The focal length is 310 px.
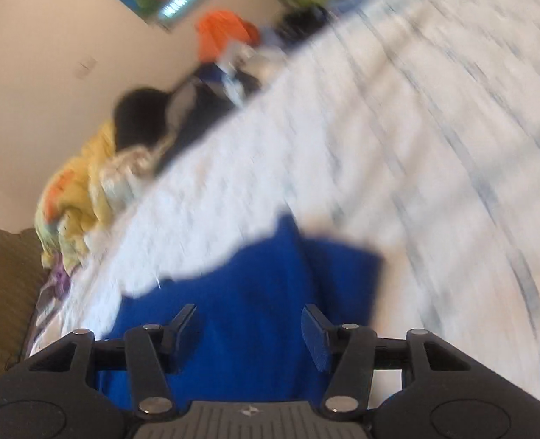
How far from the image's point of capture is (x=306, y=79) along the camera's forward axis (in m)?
0.542

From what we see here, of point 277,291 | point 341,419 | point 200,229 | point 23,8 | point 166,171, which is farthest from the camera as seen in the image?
point 23,8

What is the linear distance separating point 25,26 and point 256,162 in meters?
2.395

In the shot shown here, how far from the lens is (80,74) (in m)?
1.793

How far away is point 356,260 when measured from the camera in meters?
0.231

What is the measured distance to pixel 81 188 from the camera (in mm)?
981

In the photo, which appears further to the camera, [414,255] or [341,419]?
[414,255]

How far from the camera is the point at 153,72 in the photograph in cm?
198.4

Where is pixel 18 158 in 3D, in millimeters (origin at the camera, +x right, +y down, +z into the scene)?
(-1898, -497, 1820)

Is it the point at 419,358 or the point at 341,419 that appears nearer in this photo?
the point at 341,419

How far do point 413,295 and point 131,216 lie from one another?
30.27 inches

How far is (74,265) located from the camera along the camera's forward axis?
0.976 meters

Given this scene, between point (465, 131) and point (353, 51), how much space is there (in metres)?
0.326

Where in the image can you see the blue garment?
(253, 293)

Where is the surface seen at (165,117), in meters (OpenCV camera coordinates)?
(-0.367, -0.367, 1.050)

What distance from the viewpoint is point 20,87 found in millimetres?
1635

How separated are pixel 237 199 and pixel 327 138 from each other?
0.149 metres

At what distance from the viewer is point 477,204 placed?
18.9cm
